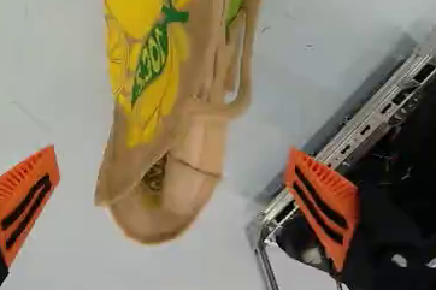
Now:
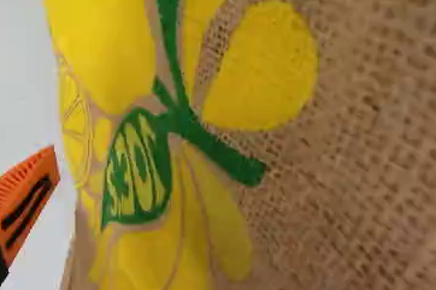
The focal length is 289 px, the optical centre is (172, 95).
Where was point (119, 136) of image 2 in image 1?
[145, 49]
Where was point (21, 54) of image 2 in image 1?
[82, 20]
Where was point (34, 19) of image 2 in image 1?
out of view
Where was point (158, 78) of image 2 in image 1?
[163, 4]
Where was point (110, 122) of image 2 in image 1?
[140, 43]
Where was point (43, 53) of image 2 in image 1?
[96, 20]
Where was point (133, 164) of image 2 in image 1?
[151, 57]
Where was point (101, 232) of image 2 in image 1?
[132, 109]
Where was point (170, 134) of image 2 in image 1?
[167, 24]
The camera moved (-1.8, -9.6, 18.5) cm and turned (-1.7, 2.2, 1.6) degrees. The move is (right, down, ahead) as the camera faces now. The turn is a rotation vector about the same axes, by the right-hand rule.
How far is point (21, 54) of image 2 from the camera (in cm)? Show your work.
In image 1: (82, 20)
Lens distortion: small
Corrected for the turn = (82, 20) rotated by (1.7, -2.2, -1.6) degrees = (67, 12)
Parallax in x = 67 - 21 = 46 px
Pixels from centre = 67 - 172 = -105 px
Depth = (focal length × move right - pixels from centre × move ahead) / parallax = (289 × (-1.8) - (-105) × 18.5) / 46 = (-520.2 - (-1942.5)) / 46 = 1422.3 / 46 = 30.9 cm
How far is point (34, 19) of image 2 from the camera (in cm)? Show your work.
In image 1: out of view, so can't triangulate
Depth ≈ 28.7 cm
